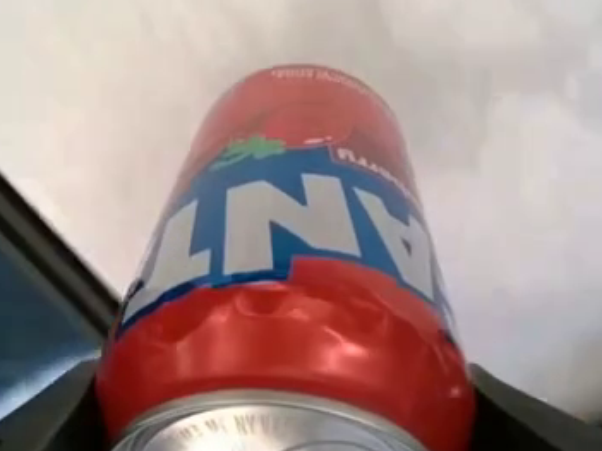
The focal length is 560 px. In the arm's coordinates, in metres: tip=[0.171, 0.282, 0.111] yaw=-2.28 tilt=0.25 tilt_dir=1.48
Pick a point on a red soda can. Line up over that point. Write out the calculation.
Red soda can: pixel (287, 312)
Where the gripper would land: (298, 387)
Gap right in the image ≈ -0.001 m
Gap up in the image ≈ 0.028 m
Image right, in the arm's axes = (cos(yaw), sin(yaw)) = (cos(-2.28), sin(-2.28)) = (-0.651, -0.759)
Image up, in the arm's axes = (-sin(yaw), cos(yaw)) = (0.759, -0.651)
Move = gap right * image right + gap up * image up = -0.001 * (-0.651, -0.759) + 0.028 * (0.759, -0.651) = (0.022, -0.017) m
Goal = tip + move = (0.171, 0.282) + (0.022, -0.017) = (0.193, 0.265) m
Distance to move = sqrt(0.022^2 + (-0.017)^2) = 0.028 m
Lined up already (within 0.02 m)? 0.028 >= 0.02, so no
